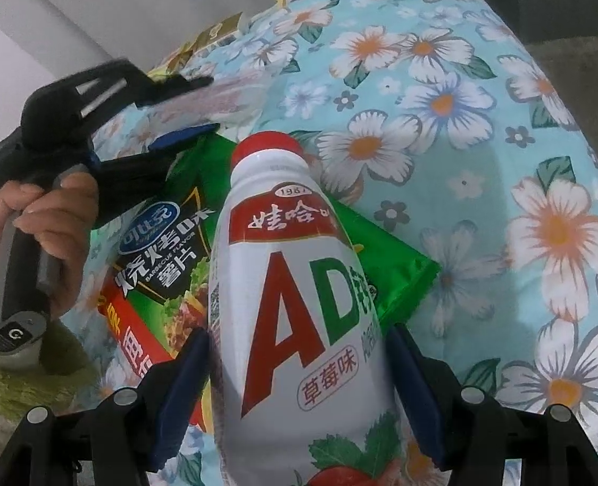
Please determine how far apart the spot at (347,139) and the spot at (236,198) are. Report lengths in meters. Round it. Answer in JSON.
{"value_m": 0.10}
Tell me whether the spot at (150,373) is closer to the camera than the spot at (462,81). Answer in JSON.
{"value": true}
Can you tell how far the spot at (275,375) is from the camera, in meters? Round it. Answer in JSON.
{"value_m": 0.09}
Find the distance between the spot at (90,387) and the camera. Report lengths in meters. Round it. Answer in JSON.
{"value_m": 0.21}
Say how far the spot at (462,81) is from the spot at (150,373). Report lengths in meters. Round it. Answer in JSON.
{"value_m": 0.23}
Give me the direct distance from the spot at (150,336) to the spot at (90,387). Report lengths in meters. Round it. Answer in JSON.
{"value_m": 0.12}
